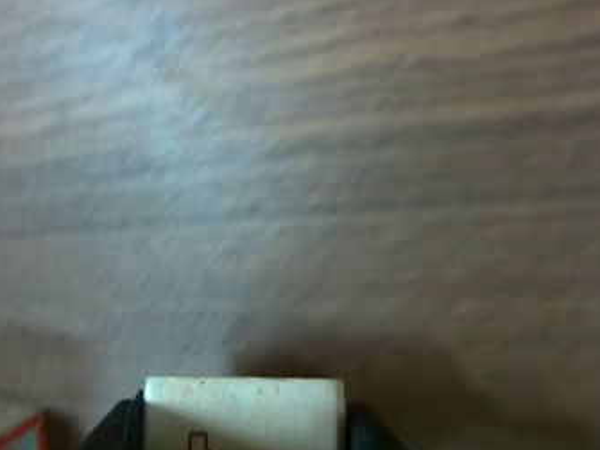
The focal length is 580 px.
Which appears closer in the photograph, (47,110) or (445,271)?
(445,271)

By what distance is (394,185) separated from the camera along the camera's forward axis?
0.343 feet

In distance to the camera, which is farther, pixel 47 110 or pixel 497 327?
pixel 47 110

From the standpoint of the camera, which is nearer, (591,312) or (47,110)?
(591,312)

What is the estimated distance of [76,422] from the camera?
13.4cm

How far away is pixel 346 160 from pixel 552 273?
0.039 metres

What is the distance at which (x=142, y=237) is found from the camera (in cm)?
12.2

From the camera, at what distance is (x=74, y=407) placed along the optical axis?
13.4cm

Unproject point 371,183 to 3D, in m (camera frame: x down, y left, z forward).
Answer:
(-0.007, -0.013, 0.106)

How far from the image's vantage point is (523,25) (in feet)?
0.312

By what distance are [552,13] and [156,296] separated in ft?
0.295

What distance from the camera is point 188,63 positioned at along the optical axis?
0.113 meters

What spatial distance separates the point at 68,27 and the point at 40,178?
3.4 cm

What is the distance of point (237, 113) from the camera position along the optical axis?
112 mm

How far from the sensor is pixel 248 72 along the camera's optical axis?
11.0cm

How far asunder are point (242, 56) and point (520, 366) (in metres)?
0.074

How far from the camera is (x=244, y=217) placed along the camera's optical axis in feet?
0.374

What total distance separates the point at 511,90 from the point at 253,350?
6.7 centimetres

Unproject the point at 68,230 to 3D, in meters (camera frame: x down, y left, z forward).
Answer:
(0.001, 0.052, 0.128)

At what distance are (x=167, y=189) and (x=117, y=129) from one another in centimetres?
1.7

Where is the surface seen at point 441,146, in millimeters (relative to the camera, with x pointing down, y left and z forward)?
(-13, -24, 101)
